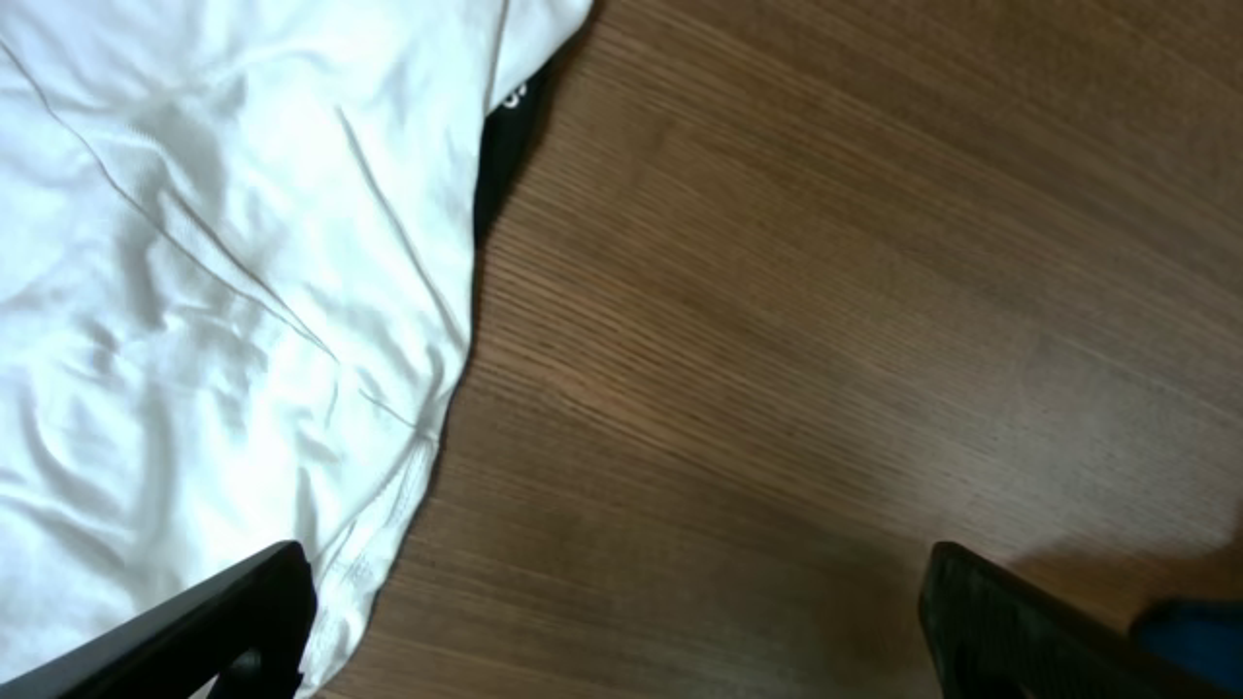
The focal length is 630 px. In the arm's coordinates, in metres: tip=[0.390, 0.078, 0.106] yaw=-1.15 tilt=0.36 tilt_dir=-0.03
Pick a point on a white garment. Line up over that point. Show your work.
White garment: at (239, 136)
Spot straight below the gripper: (561, 405)
Error right in the image ≈ -0.086 m
Error up in the image ≈ 0.079 m
Image right, in the arm's axes = (cos(yaw), sin(yaw)) = (cos(-1.15), sin(-1.15)) = (0.408, -0.913)
Image up, in the arm's axes = (-sin(yaw), cos(yaw)) = (0.913, 0.408)
Move = error right × image right + error up × image up = -0.086 × (0.408, -0.913) + 0.079 × (0.913, 0.408) = (0.037, 0.111) m
Goal = tip + move = (0.390, 0.078) + (0.037, 0.111) = (0.427, 0.189) m
Length of the move = √(0.037² + 0.111²) = 0.117 m
Lined up already (within 0.02 m)? 0.117 ≥ 0.02, so no
